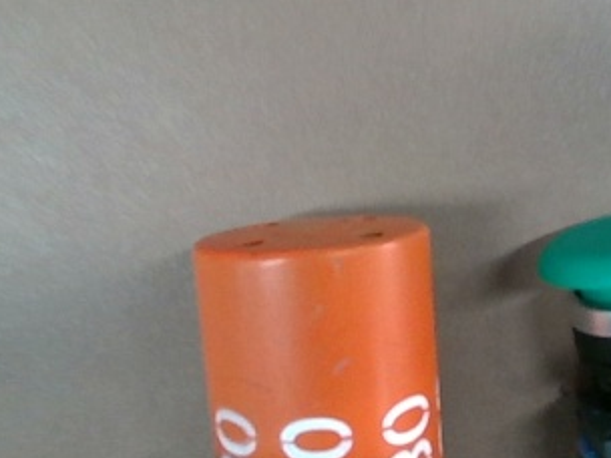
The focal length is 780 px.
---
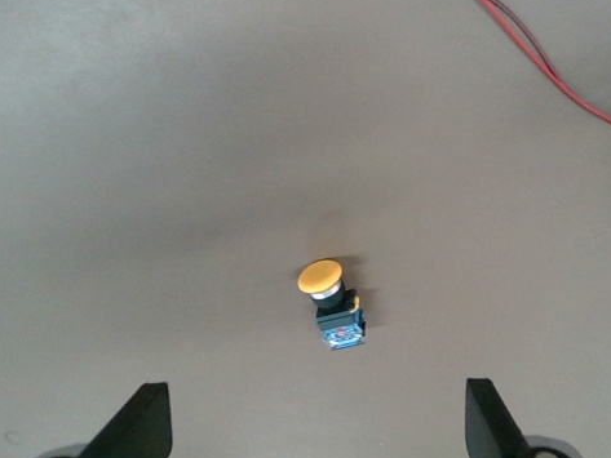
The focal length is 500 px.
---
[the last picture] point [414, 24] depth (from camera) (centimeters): 33.2
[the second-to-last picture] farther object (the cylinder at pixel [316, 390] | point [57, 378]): point [57, 378]
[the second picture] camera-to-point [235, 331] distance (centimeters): 49.7
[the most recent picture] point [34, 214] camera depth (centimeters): 46.6
